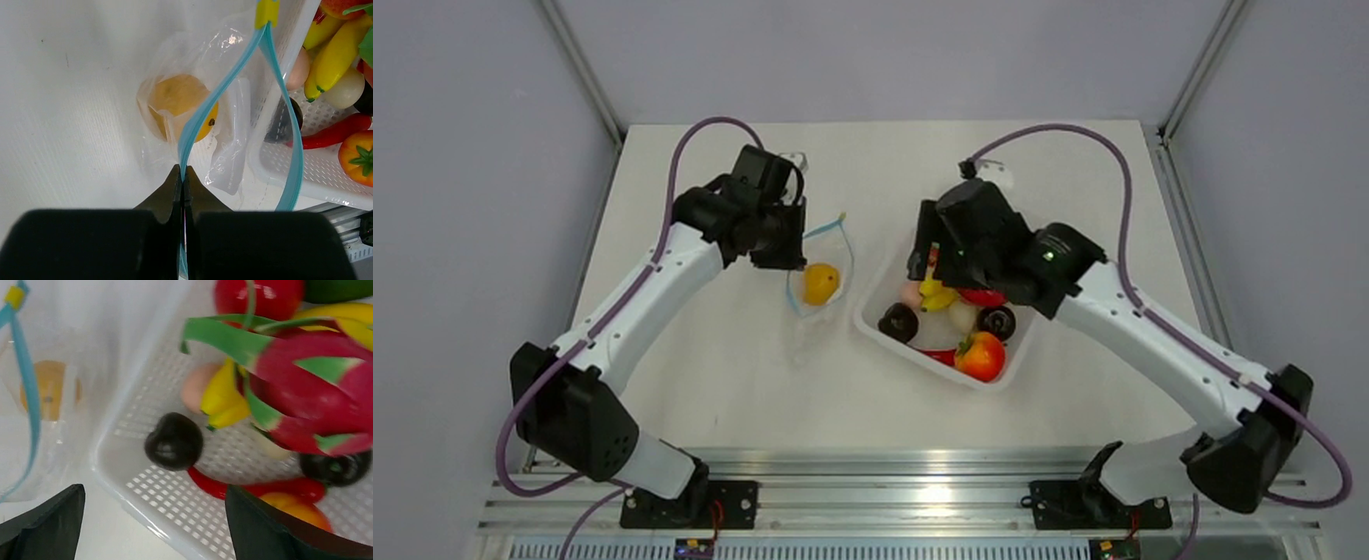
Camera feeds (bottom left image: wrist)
tool tip to the dark brown fruit seen at (173,441), distance please
I need it in millimetres. Looks like 167 millimeters.
From the tips of the fingers, how far forward along the approach axis is the pink dragon fruit seen at (325,390)? I need it in millimetres. The pink dragon fruit seen at (325,390) is 72 millimeters ahead.
How far is the red apple seen at (259,290) beyond where the jaws currently end, along the gripper axis? I need it in millimetres. That'd be 173 millimeters.
Distance the end effector must still advance to draw level with the white perforated tray seen at (139,488)? I need it in millimetres. Approximately 92 millimeters.
